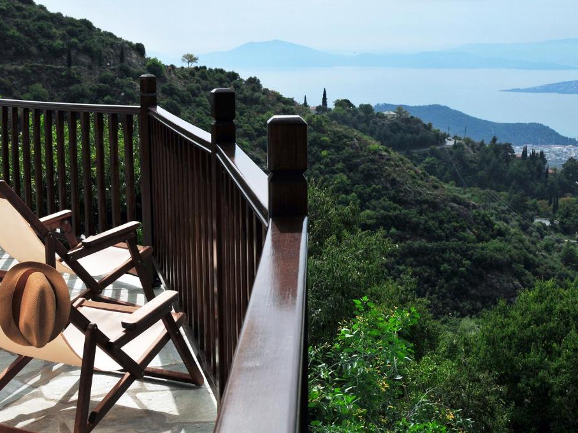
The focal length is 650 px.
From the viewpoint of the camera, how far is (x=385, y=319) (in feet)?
21.7

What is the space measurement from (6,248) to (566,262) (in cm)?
4625

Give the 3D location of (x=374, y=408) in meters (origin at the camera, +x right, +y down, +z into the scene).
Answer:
(0.71, 1.59, 5.36)

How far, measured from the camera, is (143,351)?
213 cm

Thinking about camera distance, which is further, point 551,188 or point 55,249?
point 551,188

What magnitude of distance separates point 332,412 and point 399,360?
38.7 inches

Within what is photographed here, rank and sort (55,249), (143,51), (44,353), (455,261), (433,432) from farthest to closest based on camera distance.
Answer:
1. (143,51)
2. (455,261)
3. (433,432)
4. (55,249)
5. (44,353)

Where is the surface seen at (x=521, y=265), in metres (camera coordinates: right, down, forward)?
(13.72, 2.91, 38.31)

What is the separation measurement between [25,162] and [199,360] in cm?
218

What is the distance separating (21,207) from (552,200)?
59792mm

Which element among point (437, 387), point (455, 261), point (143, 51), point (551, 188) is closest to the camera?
point (437, 387)

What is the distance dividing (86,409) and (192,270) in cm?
86

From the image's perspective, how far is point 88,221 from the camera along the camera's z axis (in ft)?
12.2

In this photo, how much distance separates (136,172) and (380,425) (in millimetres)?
3533

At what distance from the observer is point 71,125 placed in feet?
11.6

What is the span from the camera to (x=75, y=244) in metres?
2.96

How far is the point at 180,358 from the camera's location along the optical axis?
106 inches

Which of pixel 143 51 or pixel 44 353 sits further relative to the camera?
pixel 143 51

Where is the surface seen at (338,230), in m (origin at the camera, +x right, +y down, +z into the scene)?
(1.50, 0.43, 19.52)

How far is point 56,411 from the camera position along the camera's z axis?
220cm

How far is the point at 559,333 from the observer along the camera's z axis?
22455mm

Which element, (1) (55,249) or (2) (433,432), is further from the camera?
(2) (433,432)

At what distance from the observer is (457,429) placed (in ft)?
29.4
